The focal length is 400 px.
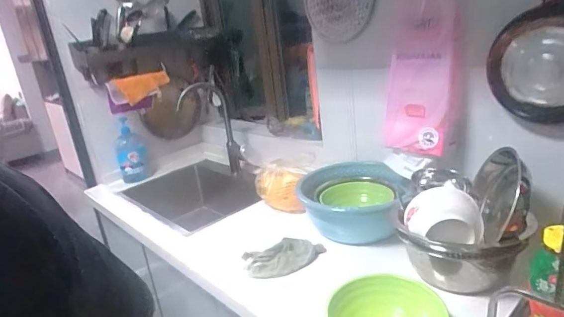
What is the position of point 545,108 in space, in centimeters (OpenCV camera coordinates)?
(51.6, -9.8, 77.4)

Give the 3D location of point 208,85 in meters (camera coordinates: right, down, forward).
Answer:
(-0.317, -0.315, 1.699)

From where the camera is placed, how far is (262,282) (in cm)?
93.1

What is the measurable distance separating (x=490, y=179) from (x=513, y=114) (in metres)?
0.145

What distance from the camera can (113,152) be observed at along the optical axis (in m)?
1.656

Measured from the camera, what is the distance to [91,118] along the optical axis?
1624 millimetres

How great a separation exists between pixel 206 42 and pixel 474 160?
1.311m

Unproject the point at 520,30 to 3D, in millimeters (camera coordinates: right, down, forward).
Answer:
(444, -238, 735)

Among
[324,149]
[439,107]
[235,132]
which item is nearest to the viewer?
[439,107]

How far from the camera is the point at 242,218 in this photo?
1226 mm

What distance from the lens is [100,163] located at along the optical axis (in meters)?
1.683

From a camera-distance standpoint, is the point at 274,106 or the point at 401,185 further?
the point at 274,106

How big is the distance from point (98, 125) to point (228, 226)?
2.669ft

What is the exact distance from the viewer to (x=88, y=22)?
1539mm

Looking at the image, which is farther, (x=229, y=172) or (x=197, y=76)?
(x=197, y=76)

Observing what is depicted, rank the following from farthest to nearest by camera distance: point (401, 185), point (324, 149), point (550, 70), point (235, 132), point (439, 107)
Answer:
1. point (235, 132)
2. point (324, 149)
3. point (401, 185)
4. point (439, 107)
5. point (550, 70)

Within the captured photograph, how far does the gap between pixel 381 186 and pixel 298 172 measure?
0.247m

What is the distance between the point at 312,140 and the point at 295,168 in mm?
235

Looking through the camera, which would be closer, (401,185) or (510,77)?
(510,77)

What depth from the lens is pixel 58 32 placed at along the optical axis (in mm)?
1523

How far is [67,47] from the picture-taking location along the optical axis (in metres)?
1.540

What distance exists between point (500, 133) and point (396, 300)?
0.445 metres

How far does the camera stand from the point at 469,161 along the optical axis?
93.6 cm
